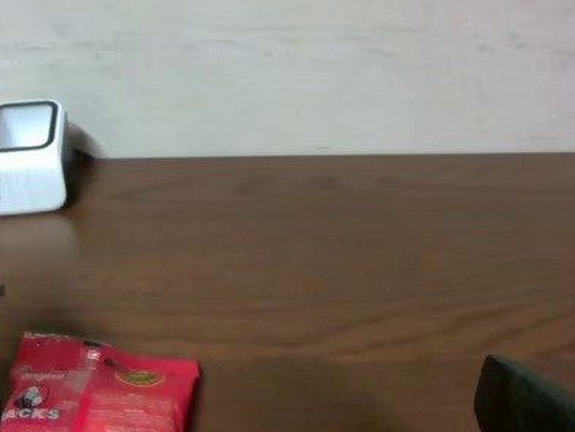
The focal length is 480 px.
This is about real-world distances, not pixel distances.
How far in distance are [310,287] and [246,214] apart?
129 millimetres

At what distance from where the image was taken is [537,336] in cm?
35.1

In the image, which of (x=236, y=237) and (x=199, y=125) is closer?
(x=236, y=237)

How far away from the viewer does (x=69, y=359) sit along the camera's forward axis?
27.2 centimetres

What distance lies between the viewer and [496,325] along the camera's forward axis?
35.8cm

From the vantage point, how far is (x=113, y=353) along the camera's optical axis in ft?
0.94

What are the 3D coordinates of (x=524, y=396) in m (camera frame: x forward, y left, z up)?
(0.086, -0.041, -0.031)

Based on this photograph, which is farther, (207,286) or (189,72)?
(189,72)

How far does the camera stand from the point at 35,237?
43.0 cm

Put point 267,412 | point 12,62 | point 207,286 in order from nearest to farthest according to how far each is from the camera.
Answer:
point 267,412 → point 207,286 → point 12,62

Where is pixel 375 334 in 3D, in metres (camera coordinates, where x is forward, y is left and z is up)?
(0.343, -0.061, -0.084)

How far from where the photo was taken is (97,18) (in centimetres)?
51.7

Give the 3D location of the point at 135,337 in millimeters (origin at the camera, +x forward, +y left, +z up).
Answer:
(326, 109, -87)

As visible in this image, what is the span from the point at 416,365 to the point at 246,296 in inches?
5.20

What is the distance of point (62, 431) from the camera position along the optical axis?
0.711 ft

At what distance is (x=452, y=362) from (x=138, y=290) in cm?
23.6

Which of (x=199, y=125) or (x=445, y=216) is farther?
(x=199, y=125)

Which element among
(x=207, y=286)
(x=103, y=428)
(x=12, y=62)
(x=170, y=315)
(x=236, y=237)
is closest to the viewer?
(x=103, y=428)

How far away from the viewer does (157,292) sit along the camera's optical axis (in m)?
0.37

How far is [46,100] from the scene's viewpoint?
553 mm

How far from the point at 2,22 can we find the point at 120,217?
0.27 meters

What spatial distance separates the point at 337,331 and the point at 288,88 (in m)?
0.33

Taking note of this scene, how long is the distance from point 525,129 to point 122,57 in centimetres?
50.2
